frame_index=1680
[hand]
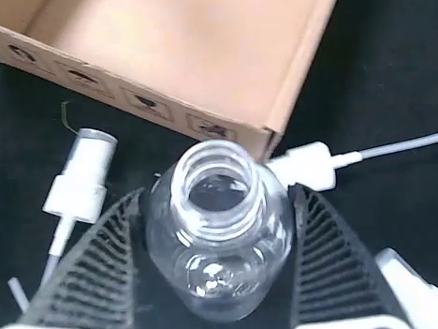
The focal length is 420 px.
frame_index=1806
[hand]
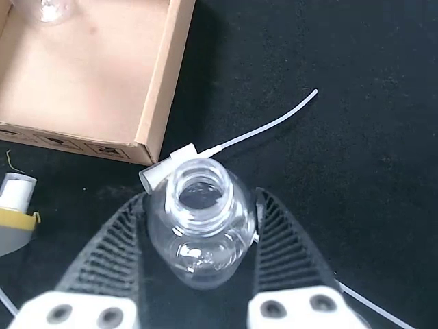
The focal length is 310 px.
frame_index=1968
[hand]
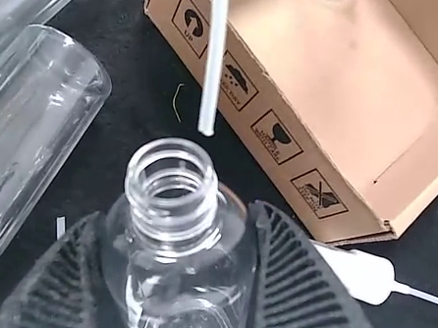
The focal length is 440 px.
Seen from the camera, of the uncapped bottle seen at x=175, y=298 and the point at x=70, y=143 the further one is the point at x=70, y=143.
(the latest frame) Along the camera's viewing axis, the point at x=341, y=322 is 0.09 m out.
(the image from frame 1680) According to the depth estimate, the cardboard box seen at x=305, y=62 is 0.17 m from the camera.
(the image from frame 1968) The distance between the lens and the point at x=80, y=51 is 0.18 m.
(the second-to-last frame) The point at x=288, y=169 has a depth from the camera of 0.22 m.
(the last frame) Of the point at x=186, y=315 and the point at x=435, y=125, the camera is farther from the point at x=435, y=125.
